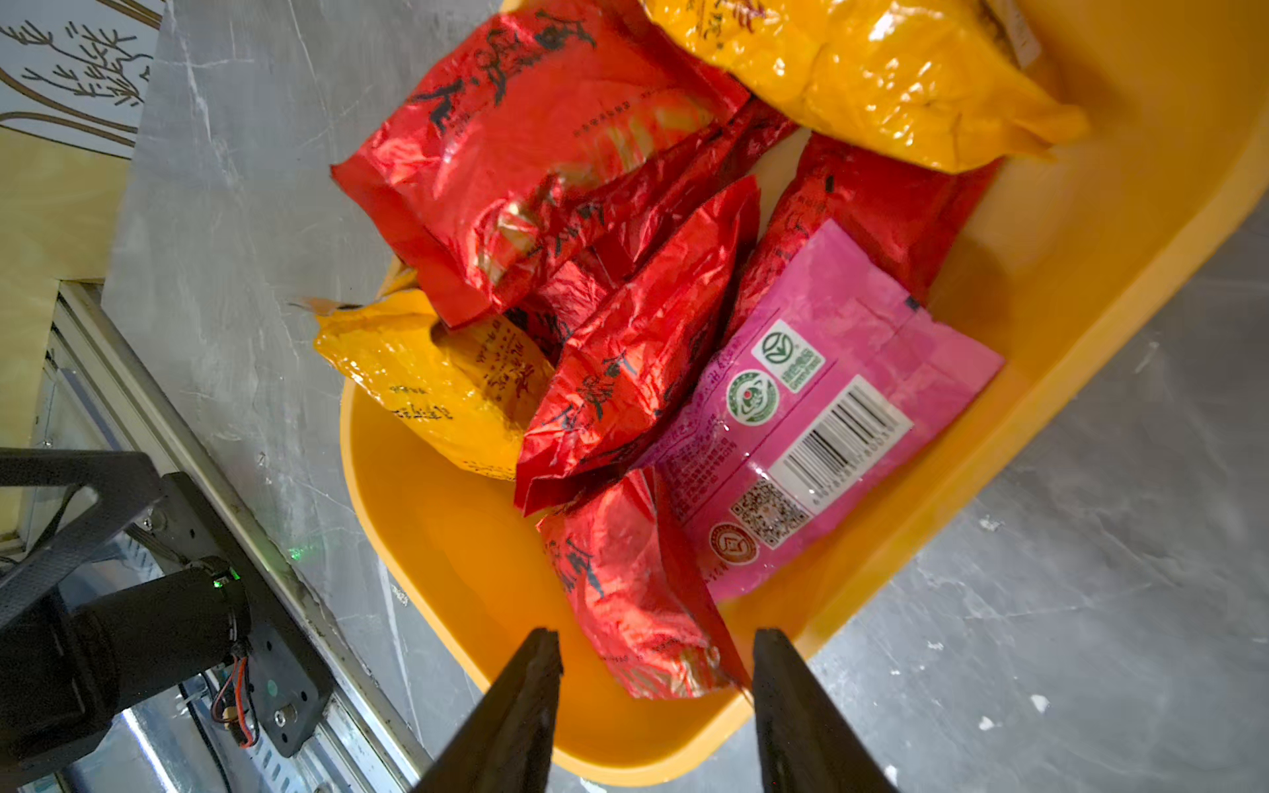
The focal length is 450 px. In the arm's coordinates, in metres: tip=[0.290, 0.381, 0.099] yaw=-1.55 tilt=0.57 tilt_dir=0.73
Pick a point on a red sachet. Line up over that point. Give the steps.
Red sachet: at (618, 552)
Going straight down, the gripper lands at: (667, 623)
Offset right in the picture ≈ -0.013 m
Offset up in the picture ≈ 0.014 m
Picture right, in the arm's axes = (cos(yaw), sin(yaw)) = (cos(-1.55), sin(-1.55)) = (0.021, -1.000)
Picture up, in the arm's axes = (-sin(yaw), cos(yaw)) = (1.000, 0.021)
Move = offset right × picture right + offset up × picture up = -0.013 × (0.021, -1.000) + 0.014 × (1.000, 0.021) = (0.014, 0.013) m
Goal = tip + move = (0.290, 0.381) + (0.014, 0.013) = (0.304, 0.394) m
Distance to move = √(0.014² + 0.013²) = 0.019 m
Lined up before the move (within 0.02 m)? 0.019 < 0.02, so yes
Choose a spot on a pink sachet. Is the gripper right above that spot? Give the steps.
Pink sachet: at (839, 378)
Going straight down, the gripper lands at: (667, 623)
Offset right in the picture ≈ 0.037 m
Offset up in the picture ≈ 0.055 m
Picture right, in the arm's axes = (cos(yaw), sin(yaw)) = (cos(-1.55), sin(-1.55)) = (0.021, -1.000)
Picture up, in the arm's axes = (-sin(yaw), cos(yaw)) = (1.000, 0.021)
Move = offset right × picture right + offset up × picture up = 0.037 × (0.021, -1.000) + 0.055 × (1.000, 0.021) = (0.056, -0.036) m
Goal = tip + move = (0.290, 0.381) + (0.056, -0.036) = (0.346, 0.345) m
Distance to move = √(0.056² + (-0.036)²) = 0.067 m
Lined up (within 0.02 m)? 0.067 ≥ 0.02, so no
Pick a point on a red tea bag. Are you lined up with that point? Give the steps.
Red tea bag: at (499, 169)
Going straight down, the gripper lands at: (667, 623)
Offset right in the picture ≈ -0.041 m
Offset up in the picture ≈ 0.102 m
Picture right, in the arm's axes = (cos(yaw), sin(yaw)) = (cos(-1.55), sin(-1.55)) = (0.021, -1.000)
Picture up, in the arm's axes = (-sin(yaw), cos(yaw)) = (1.000, 0.021)
Move = offset right × picture right + offset up × picture up = -0.041 × (0.021, -1.000) + 0.102 × (1.000, 0.021) = (0.101, 0.043) m
Goal = tip + move = (0.290, 0.381) + (0.101, 0.043) = (0.391, 0.424) m
Distance to move = √(0.101² + 0.043²) = 0.110 m
Lined up (within 0.02 m)? 0.110 ≥ 0.02, so no
